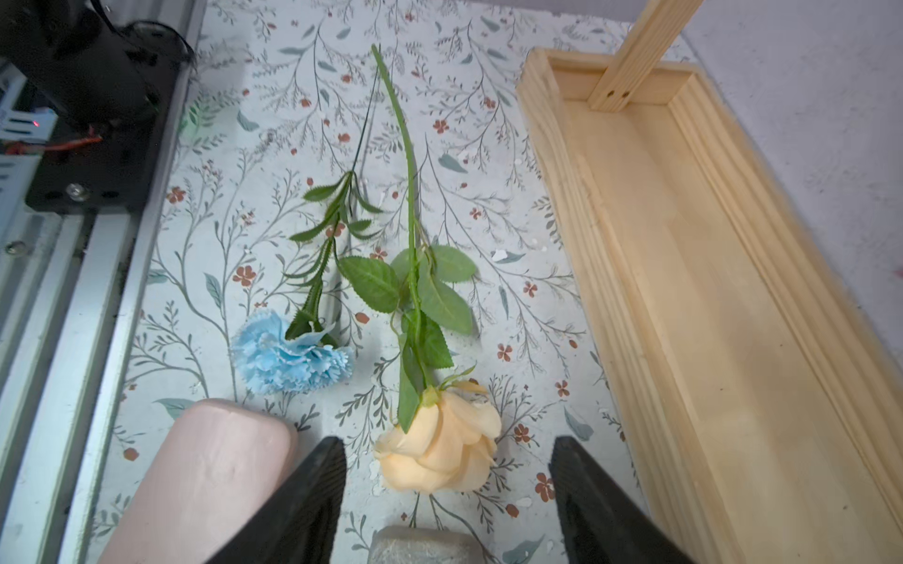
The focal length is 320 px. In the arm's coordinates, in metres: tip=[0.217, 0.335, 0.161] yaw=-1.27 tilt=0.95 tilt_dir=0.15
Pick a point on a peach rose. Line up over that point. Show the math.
Peach rose: pixel (440, 455)
Spot straight below the gripper: (416, 452)
Error right in the picture ≈ 0.014 m
Error up in the picture ≈ -0.001 m
Picture right, in the arm's axes = (cos(yaw), sin(yaw)) = (cos(-1.27), sin(-1.27)) = (0.296, -0.955)
Picture up, in the arm's axes = (-sin(yaw), cos(yaw)) = (0.955, 0.296)
Move = error right × picture right + error up × picture up = 0.014 × (0.296, -0.955) + (-0.001) × (0.955, 0.296) = (0.003, -0.014) m
New position = tip + move = (0.217, 0.335) + (0.003, -0.014) = (0.220, 0.321) m
Length of the move = √(0.003² + (-0.014)²) = 0.014 m
Lined up to begin with (within 0.02 m)? 0.014 < 0.02, so yes
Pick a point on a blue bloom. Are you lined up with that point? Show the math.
Blue bloom: pixel (287, 358)
Spot straight below the gripper: (416, 452)
Error right in the picture ≈ -0.077 m
Error up in the picture ≈ 0.044 m
Picture right, in the arm's axes = (cos(yaw), sin(yaw)) = (cos(-1.27), sin(-1.27)) = (0.296, -0.955)
Picture up, in the arm's axes = (-sin(yaw), cos(yaw)) = (0.955, 0.296)
Move = error right × picture right + error up × picture up = -0.077 × (0.296, -0.955) + 0.044 × (0.955, 0.296) = (0.019, 0.087) m
New position = tip + move = (0.217, 0.335) + (0.019, 0.087) = (0.236, 0.422) m
Length of the move = √(0.019² + 0.087²) = 0.089 m
Lined up (within 0.02 m)? 0.089 ≥ 0.02, so no
